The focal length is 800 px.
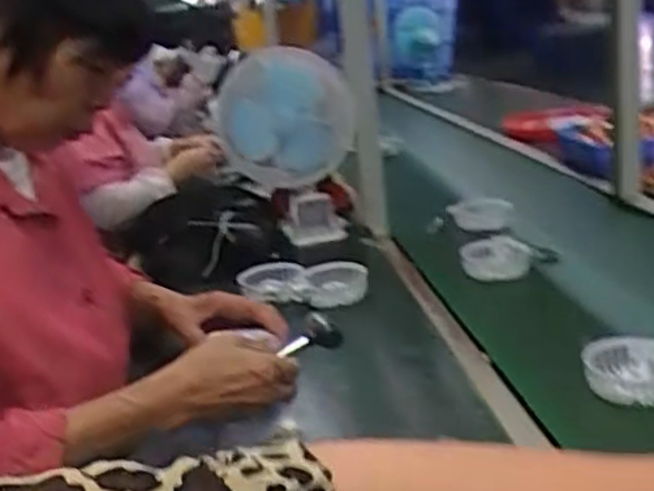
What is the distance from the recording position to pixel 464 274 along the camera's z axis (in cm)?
108.3

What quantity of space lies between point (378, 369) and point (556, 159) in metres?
0.890

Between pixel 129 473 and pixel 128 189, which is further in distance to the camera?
pixel 128 189

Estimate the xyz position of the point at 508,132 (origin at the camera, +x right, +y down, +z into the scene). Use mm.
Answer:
(425, -265, 1867)

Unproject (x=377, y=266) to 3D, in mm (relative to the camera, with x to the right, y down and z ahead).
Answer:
(69, 29, 1103)

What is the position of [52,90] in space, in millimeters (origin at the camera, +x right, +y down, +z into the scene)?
(-246, -139, 708)

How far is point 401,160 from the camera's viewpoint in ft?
5.627

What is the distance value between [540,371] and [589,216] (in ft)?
1.068

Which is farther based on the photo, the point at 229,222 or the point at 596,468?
the point at 229,222

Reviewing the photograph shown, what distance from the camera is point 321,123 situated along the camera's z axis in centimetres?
119.7

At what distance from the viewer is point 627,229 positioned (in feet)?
4.042

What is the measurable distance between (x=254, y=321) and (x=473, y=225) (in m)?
0.516

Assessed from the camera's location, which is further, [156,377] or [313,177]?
[313,177]

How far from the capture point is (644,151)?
1.428m

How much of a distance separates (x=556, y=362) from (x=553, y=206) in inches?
16.03

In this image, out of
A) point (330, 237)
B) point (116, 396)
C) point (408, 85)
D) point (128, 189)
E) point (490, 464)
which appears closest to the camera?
point (490, 464)

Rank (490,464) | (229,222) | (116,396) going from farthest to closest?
(229,222) → (116,396) → (490,464)

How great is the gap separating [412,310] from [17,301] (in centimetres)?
47.1

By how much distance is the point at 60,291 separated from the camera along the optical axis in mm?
775

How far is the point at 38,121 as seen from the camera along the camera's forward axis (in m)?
0.715

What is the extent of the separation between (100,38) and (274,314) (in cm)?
35.1

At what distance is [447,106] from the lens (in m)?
2.315

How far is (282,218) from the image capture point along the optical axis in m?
1.313
